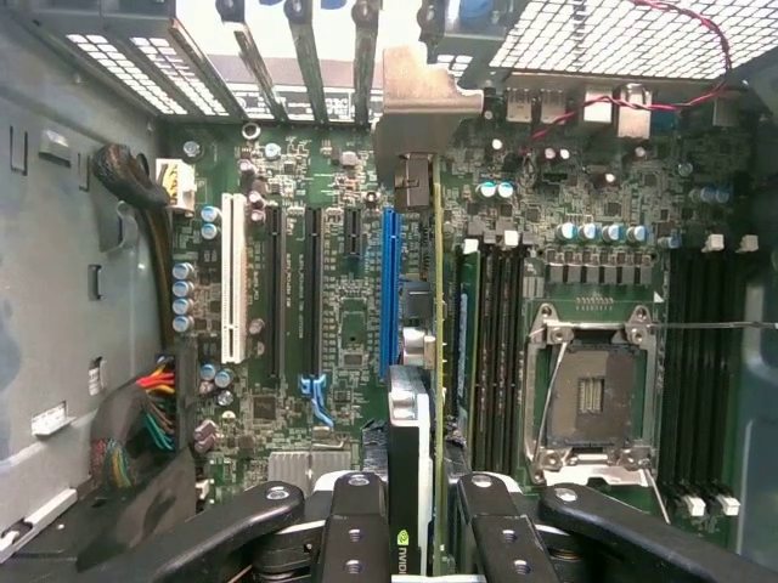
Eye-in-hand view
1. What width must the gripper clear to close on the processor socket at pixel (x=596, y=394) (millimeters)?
Around 80 millimeters.
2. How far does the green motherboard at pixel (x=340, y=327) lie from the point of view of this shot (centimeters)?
Around 26.0 centimeters.
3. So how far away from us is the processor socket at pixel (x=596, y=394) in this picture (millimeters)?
Around 272 millimeters.
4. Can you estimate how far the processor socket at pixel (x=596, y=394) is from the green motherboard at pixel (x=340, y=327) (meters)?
Around 0.150 meters.
